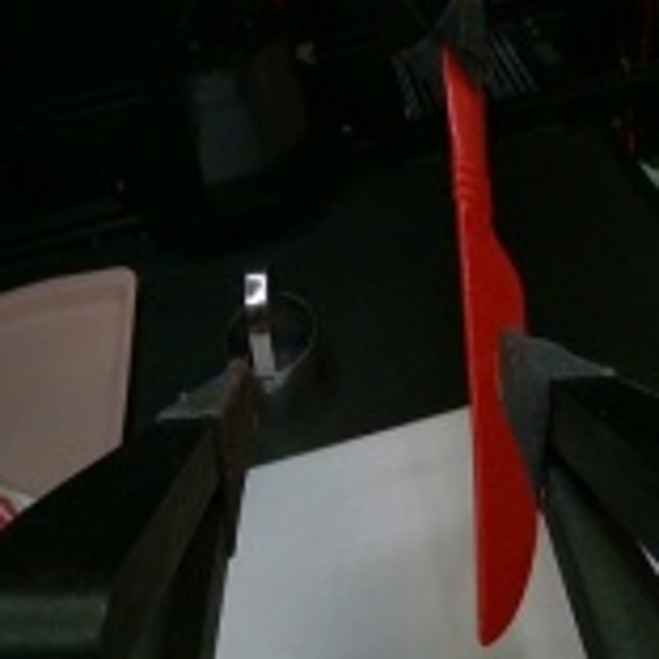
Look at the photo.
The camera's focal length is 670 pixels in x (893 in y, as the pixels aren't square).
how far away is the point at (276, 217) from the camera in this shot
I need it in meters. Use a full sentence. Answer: The picture puts the point at (276, 217) at a depth of 0.495 m.
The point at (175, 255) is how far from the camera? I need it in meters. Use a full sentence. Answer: In this image, the depth of the point at (175, 255) is roughly 0.496 m.
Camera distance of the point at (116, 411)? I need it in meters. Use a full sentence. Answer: The distance from the camera to the point at (116, 411) is 0.419 m.
